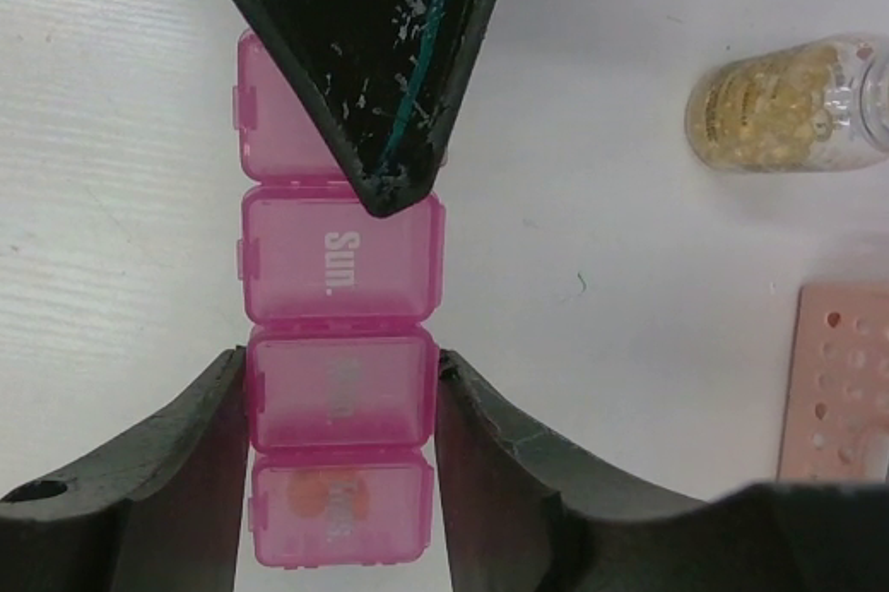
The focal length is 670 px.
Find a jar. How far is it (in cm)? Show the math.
Location: (814, 106)
Edges: (792, 48), (792, 170)
Apparent size = 170 - 48 = 122 px
Physical size ≈ 4.6 cm
Depth = focal length × physical size / apparent size = 670 × 4.6 / 122 = 25.3 cm
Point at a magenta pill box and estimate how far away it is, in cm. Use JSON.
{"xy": [354, 507], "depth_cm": 14.5}
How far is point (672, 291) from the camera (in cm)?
31.2
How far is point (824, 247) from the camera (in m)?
0.322
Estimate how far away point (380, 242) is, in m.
0.130
